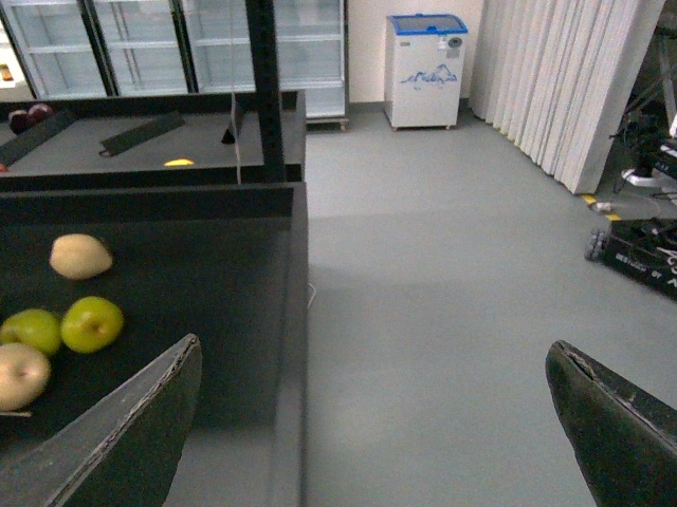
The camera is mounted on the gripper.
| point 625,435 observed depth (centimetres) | 7 |
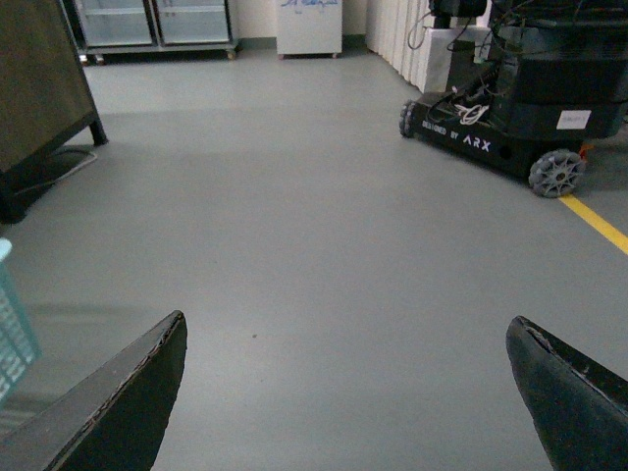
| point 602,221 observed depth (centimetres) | 114 |
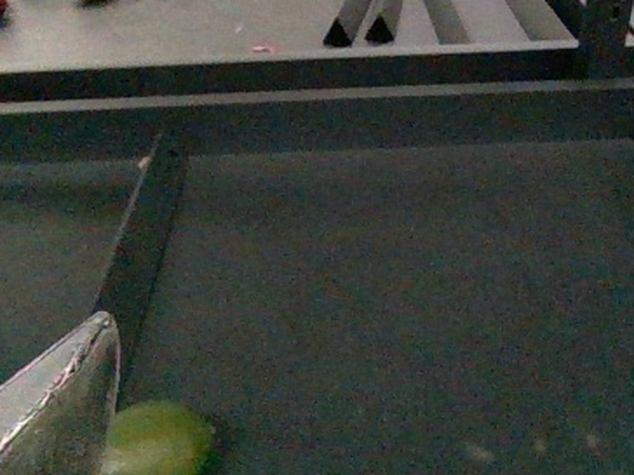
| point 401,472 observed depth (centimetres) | 50 |
